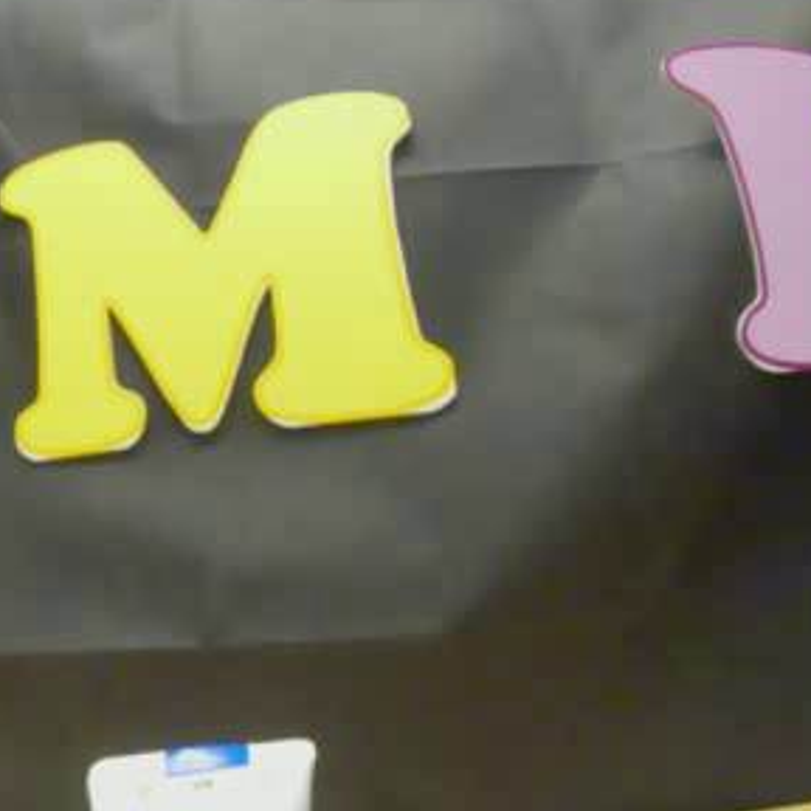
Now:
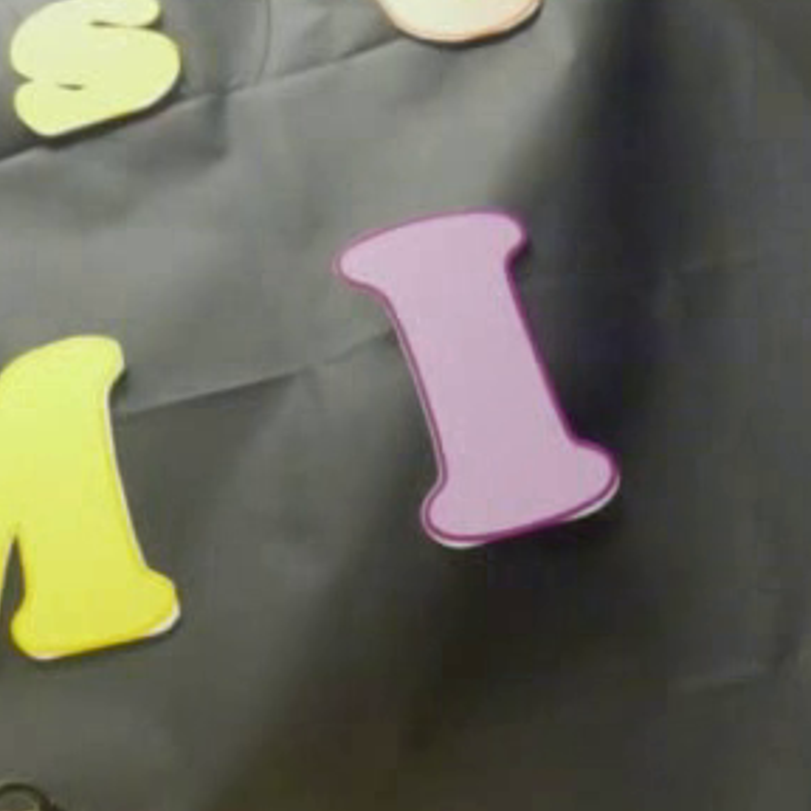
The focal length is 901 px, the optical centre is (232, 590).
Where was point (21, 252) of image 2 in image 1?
[280, 9]
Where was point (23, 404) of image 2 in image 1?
[288, 151]
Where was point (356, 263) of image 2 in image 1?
[683, 68]
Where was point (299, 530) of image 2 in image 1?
[602, 322]
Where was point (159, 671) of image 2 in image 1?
[422, 456]
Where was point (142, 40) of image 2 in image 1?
out of view
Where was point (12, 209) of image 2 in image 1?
out of view
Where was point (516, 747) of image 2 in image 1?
[787, 592]
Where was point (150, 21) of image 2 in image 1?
out of view
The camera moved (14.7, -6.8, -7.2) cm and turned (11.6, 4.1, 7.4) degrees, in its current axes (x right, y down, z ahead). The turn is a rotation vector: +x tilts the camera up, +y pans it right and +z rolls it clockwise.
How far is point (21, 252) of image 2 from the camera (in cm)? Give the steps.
Match in image 1: (280, 9)
Lens distortion: too large to triangulate
Estimated depth ≈ 87.3 cm
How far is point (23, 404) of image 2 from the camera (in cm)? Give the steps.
Match in image 1: (288, 151)
Lens distortion: too large to triangulate
Estimated depth ≈ 82.1 cm
